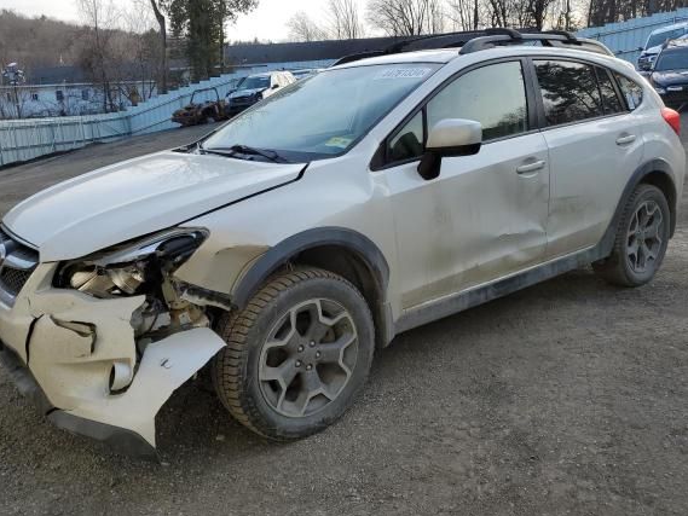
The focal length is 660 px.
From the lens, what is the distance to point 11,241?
303 cm

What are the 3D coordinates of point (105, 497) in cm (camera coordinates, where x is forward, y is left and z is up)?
(271, 98, -98)

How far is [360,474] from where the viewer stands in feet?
9.14

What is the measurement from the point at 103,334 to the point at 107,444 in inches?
16.5

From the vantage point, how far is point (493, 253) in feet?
12.3

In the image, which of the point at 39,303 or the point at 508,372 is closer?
the point at 39,303

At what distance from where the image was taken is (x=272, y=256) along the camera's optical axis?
284cm

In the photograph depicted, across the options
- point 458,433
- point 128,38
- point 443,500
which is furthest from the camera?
point 128,38

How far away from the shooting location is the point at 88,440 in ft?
8.59

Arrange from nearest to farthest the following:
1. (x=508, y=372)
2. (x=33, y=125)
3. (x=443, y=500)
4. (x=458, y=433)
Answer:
(x=443, y=500) → (x=458, y=433) → (x=508, y=372) → (x=33, y=125)

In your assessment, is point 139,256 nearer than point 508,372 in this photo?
Yes

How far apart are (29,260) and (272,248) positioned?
101 cm

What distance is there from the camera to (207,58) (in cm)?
3409

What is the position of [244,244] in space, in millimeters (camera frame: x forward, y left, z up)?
(2773, 417, 56)

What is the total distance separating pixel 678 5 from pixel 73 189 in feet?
147

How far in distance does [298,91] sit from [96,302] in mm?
2303

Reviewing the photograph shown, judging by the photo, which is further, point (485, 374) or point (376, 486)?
point (485, 374)

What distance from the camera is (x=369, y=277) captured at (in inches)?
129

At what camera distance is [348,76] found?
13.4 ft

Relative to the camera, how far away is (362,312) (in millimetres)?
3157

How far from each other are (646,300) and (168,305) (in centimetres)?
347

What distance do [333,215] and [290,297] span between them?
44 cm

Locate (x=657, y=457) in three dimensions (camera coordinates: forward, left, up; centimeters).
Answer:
(279, -132, -84)
